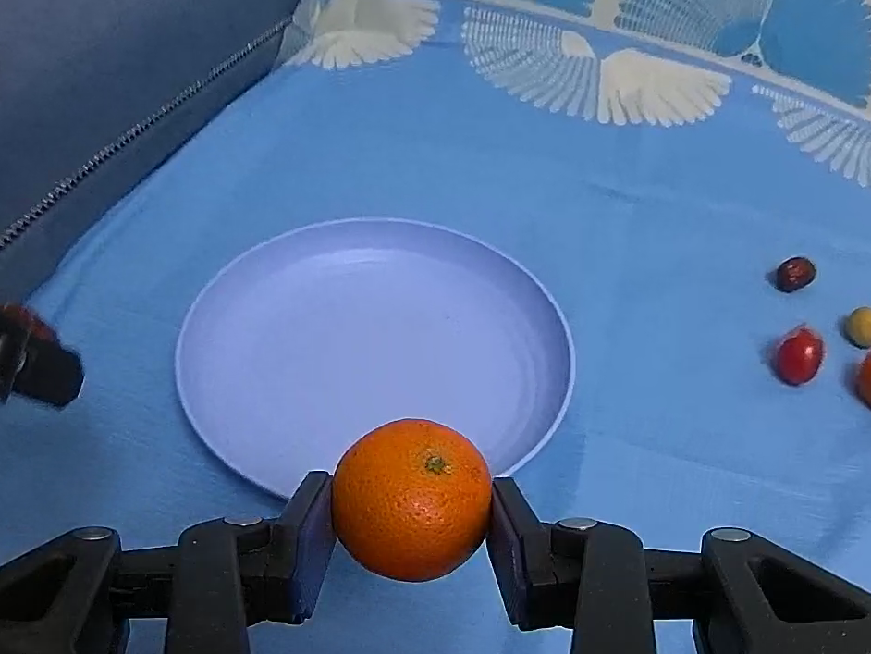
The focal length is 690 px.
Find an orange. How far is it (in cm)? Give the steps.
Position in the image: (410, 492)
Endpoints: (411, 420), (411, 581)
Apparent size = 581 - 420 = 161 px
Physical size: about 3.2 cm
Depth = focal length * physical size / apparent size = 690 * 3.2 / 161 = 13.7 cm
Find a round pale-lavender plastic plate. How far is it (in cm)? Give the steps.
Position in the image: (337, 329)
Endpoints: (176, 372), (570, 333)
Apparent size = sqrt((570 - 176)^2 + (372 - 333)^2) = 396 px
Physical size: about 19.8 cm
Depth = focal length * physical size / apparent size = 690 * 19.8 / 396 = 34.5 cm
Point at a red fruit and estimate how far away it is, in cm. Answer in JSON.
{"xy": [800, 350], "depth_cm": 34.7}
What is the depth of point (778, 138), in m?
0.545
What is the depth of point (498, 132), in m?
0.539
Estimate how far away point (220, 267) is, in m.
0.410
